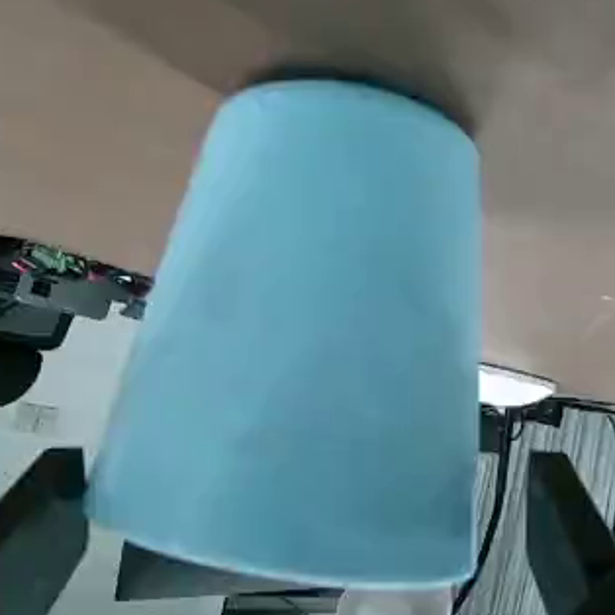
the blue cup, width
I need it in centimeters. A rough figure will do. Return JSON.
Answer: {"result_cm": 6}
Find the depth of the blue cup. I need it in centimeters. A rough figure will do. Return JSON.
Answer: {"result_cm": 11}
